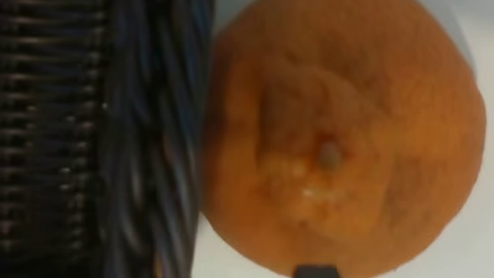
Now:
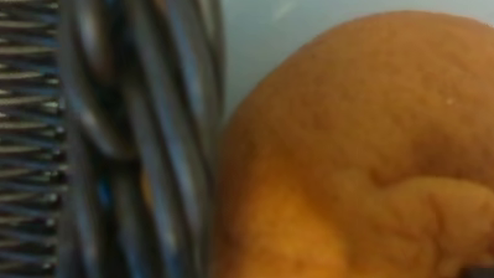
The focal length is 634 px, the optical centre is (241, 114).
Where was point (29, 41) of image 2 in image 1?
out of view
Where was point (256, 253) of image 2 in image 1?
[234, 108]
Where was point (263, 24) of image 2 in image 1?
out of view
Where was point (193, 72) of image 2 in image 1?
out of view
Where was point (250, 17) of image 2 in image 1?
out of view
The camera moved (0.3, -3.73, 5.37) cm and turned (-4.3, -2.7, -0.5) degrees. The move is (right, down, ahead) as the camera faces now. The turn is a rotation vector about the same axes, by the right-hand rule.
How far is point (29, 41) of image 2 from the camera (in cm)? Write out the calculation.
Match in image 1: out of view, so can't triangulate
Estimated depth ≈ 15.3 cm
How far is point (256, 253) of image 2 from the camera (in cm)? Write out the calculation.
Match in image 1: (234, 108)
Lens distortion: small
Without the rotation = (234, 108) rotated by (4.3, 2.7, 0.5) degrees = (264, 60)
Parallax in y = 60 - 253 = -193 px
Pixels from centre = 60 - 114 = -54 px
Depth = (focal length * move down - pixels from centre * move ahead) / parallax = (634 * (-3.73) - (-54) * 5.37) / (-193) = (-2364.82 - (-289.98)) / (-193) = -2074.84 / (-193) = 10.8 cm
